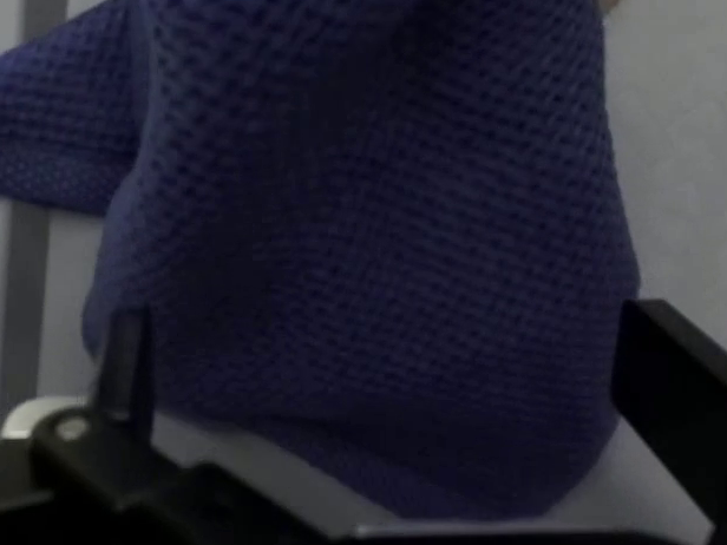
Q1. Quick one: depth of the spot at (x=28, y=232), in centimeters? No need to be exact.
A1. 25

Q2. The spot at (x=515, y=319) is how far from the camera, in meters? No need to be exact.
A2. 0.22

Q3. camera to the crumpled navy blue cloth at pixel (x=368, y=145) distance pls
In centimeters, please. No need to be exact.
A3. 19

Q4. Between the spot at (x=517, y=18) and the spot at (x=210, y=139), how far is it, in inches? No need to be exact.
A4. 3

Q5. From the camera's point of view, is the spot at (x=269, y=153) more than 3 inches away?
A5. yes

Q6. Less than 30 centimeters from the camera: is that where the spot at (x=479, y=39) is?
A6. yes

